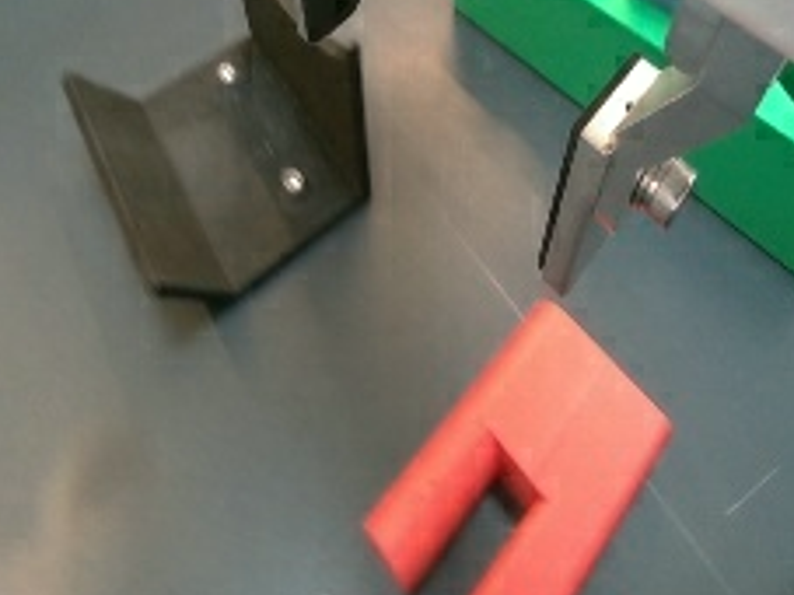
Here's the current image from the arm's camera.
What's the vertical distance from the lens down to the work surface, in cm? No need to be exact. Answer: 22
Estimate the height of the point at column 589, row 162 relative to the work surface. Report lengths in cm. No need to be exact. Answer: 14
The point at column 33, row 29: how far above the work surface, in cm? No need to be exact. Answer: 0
